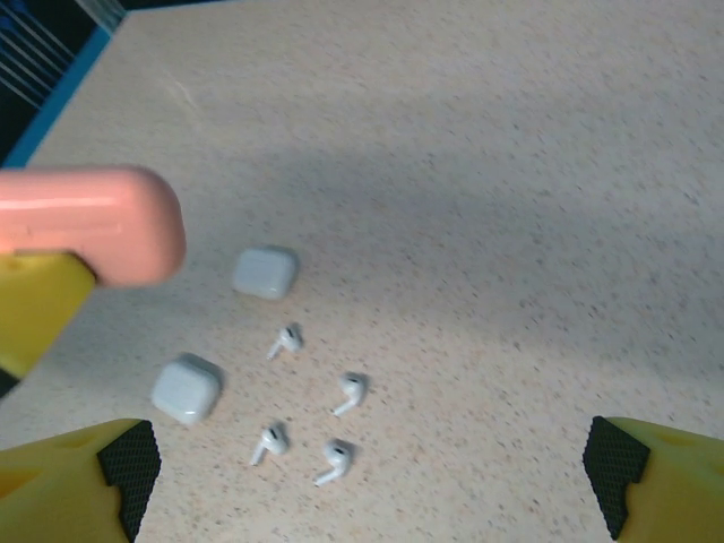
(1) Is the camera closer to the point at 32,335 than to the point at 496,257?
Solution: Yes.
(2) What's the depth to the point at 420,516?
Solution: 288 mm.
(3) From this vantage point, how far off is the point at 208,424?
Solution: 367 mm.
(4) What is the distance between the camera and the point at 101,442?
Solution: 77 mm.
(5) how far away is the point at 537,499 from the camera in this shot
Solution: 272 mm.
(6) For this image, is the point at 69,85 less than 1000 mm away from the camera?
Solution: Yes.
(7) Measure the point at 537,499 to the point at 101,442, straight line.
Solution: 271 mm.
